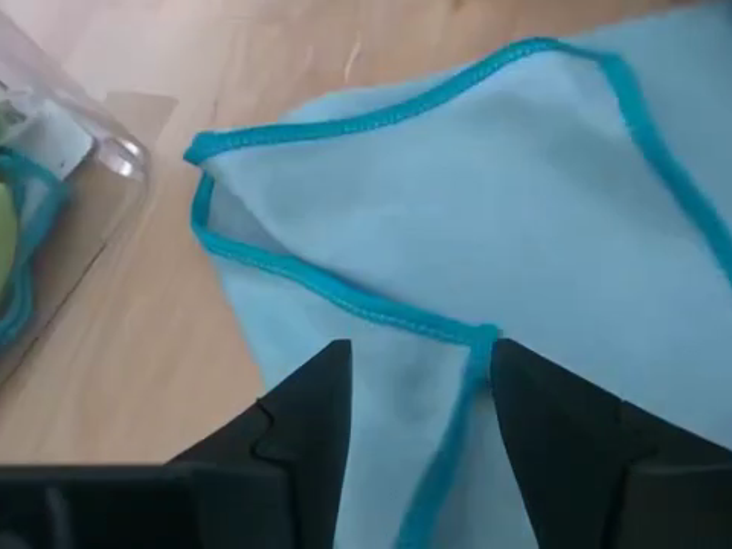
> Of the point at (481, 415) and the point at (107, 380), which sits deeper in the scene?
The point at (107, 380)
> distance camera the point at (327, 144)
18.8 cm
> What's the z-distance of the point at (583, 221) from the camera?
14.7 cm
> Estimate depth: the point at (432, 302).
15.4 cm
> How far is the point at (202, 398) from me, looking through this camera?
16.9 cm
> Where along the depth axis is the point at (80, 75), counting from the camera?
26.5 cm
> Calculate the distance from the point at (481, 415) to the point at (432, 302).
3.7 cm
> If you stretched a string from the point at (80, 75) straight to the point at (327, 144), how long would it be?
16.7 cm
